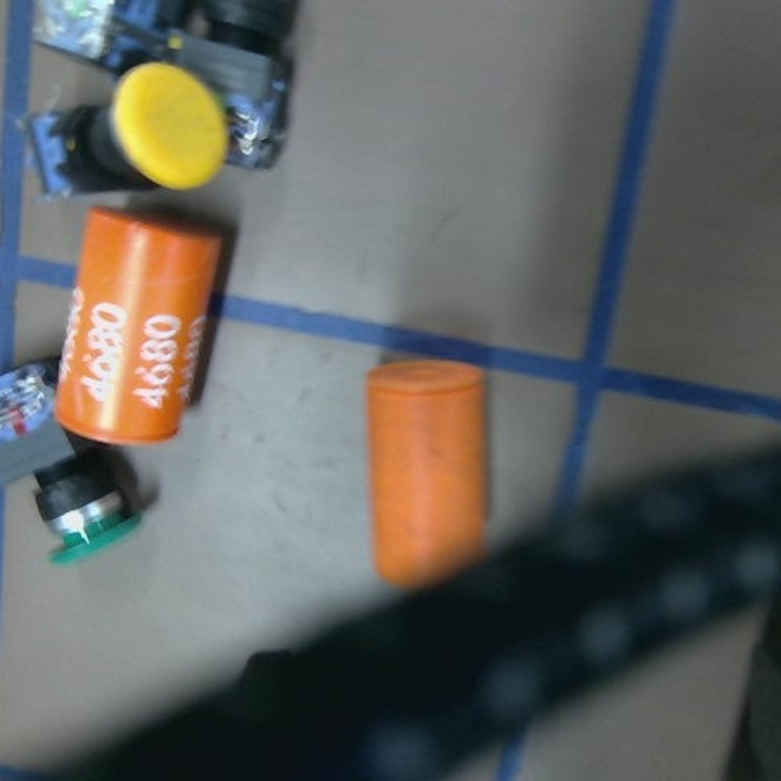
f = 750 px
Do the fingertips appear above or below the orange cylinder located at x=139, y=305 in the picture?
Below.
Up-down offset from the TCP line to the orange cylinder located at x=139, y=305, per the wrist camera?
Up by 76 millimetres.
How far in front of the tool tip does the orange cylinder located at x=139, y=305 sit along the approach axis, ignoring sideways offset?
115 millimetres.
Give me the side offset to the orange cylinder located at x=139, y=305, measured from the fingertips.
Left by 126 millimetres.
